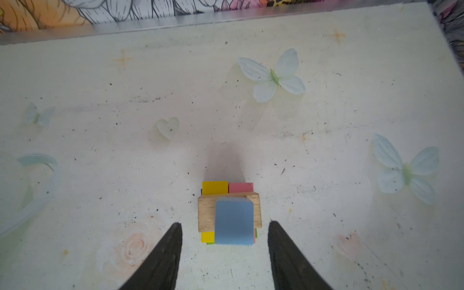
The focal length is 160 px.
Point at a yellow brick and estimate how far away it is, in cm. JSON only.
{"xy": [213, 187], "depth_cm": 18.8}
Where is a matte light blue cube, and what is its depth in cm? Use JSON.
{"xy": [234, 225], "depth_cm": 12.0}
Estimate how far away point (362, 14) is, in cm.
30.7
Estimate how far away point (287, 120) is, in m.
0.256
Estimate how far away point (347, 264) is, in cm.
21.5
